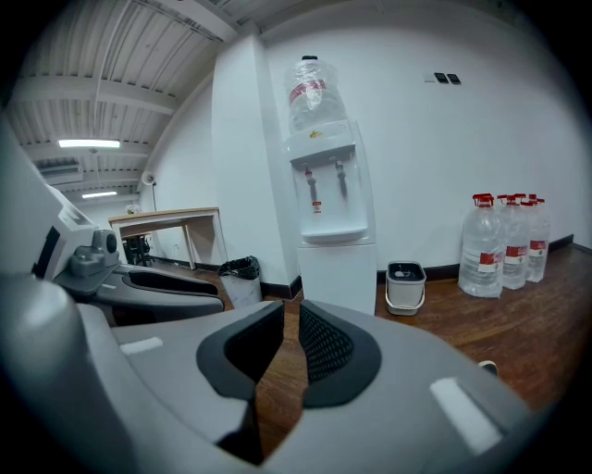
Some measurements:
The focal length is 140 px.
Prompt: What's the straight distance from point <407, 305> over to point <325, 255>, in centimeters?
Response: approximately 43.9 centimeters

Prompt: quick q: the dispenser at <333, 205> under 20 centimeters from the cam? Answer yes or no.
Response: no

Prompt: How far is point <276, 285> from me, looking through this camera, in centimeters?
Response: approximately 84.5 centimeters

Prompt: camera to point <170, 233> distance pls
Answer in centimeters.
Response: approximately 209.5 centimeters

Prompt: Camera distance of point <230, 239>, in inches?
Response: approximately 38.0 inches

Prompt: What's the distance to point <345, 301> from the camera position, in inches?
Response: approximately 19.8 inches

